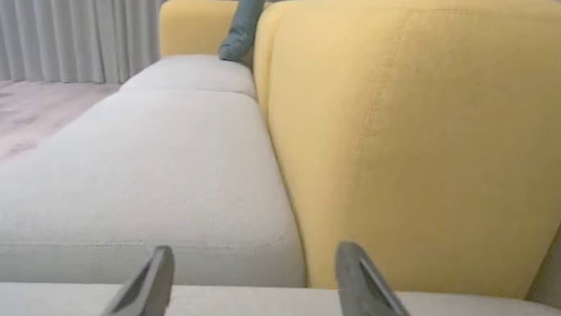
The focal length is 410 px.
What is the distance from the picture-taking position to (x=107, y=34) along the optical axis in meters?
3.535

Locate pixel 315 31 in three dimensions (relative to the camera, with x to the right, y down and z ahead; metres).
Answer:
(0.062, -0.229, 0.799)

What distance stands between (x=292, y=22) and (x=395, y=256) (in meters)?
0.830

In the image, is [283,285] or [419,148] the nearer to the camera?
[419,148]

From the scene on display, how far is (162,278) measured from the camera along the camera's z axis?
0.306ft

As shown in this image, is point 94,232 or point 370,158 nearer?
point 370,158

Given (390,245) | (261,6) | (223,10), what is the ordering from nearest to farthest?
(390,245) < (261,6) < (223,10)

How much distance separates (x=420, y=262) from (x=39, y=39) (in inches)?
151.71

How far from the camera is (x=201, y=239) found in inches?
22.49

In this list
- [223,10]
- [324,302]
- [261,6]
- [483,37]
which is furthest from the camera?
[223,10]

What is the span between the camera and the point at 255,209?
653 mm

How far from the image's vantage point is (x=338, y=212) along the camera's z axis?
537 mm

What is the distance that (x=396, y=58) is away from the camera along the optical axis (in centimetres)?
47.3

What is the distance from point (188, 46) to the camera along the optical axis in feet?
8.988

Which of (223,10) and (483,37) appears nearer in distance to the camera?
(483,37)

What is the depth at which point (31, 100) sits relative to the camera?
9.410ft

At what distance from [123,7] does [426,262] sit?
3.610 metres

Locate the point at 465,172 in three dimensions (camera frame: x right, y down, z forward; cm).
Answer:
(21.4, 1.8, 48.9)

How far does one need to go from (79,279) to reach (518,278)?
606 millimetres

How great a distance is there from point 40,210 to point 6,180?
14.7 centimetres

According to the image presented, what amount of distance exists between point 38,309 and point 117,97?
1.088m

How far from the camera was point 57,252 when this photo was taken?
53.1 cm

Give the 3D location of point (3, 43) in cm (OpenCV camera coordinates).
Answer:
(-235.7, -98.2, 343.9)
